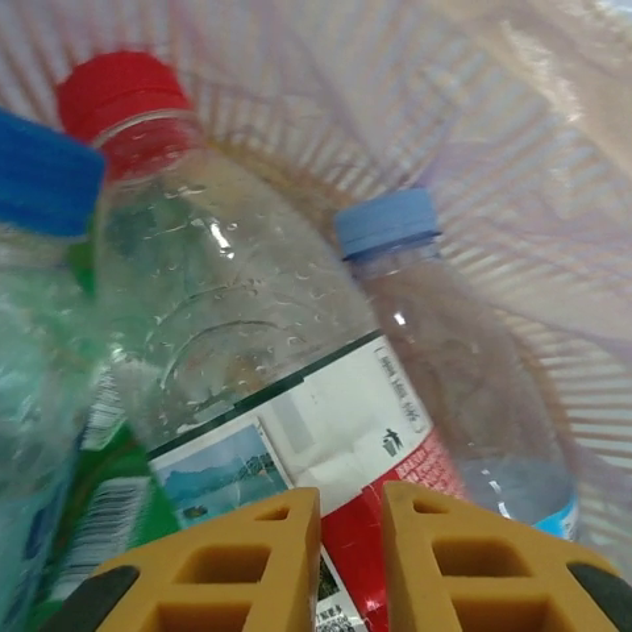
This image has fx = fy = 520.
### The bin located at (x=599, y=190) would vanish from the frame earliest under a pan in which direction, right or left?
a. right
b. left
b

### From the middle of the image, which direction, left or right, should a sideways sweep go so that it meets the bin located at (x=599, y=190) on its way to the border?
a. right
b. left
a

